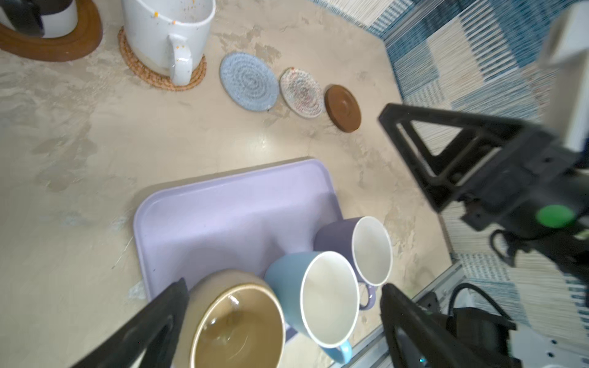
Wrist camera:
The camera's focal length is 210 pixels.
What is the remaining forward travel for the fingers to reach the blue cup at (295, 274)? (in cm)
Around 9.1 cm to go.
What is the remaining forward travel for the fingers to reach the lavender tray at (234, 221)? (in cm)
Around 16.8 cm to go.
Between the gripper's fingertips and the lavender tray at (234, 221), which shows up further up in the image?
In the image, the lavender tray at (234, 221) appears further up.
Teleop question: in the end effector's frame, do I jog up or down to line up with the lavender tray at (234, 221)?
You'd move down.
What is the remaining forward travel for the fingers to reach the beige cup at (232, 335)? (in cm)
Around 6.8 cm to go.
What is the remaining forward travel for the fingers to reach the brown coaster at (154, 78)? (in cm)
Around 24.0 cm to go.
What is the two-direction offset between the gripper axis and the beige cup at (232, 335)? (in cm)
It's 5.4 cm left and 15.6 cm down.
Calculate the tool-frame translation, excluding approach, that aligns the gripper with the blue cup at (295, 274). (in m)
Move 0.015 m right and 0.095 m down.
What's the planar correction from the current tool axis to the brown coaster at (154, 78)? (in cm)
Move 16.6 cm left and 7.5 cm up.
